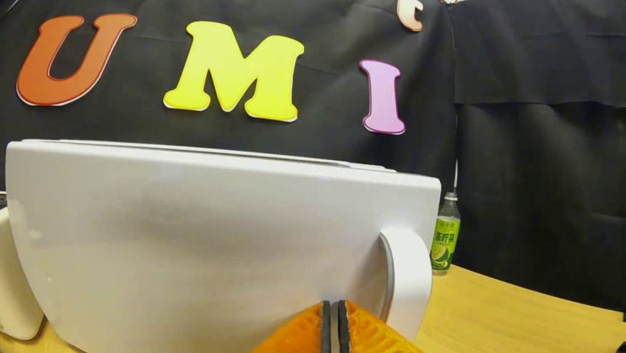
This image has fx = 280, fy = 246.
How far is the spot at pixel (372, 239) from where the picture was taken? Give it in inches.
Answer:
Depth: 5.3 inches.
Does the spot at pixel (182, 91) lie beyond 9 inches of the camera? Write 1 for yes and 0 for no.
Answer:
1
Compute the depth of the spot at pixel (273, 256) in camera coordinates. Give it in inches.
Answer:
About 4.8 inches from the camera.
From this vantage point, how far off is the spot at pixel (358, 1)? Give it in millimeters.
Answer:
Looks like 790 millimeters.
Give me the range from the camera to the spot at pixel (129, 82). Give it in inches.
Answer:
19.0 inches, roughly.
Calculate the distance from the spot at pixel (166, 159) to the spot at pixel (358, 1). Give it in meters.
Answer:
1.019 meters
